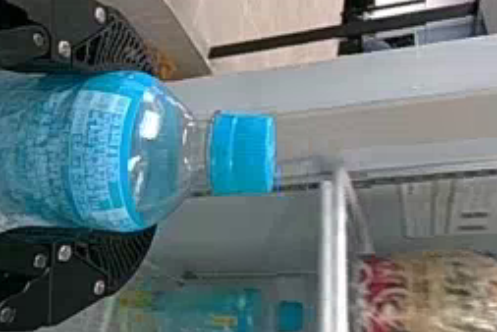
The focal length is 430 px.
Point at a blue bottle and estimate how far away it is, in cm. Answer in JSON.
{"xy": [75, 152], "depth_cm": 13.7}
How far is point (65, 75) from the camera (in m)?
0.15
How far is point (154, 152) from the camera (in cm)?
15.1
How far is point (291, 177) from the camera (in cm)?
32.6
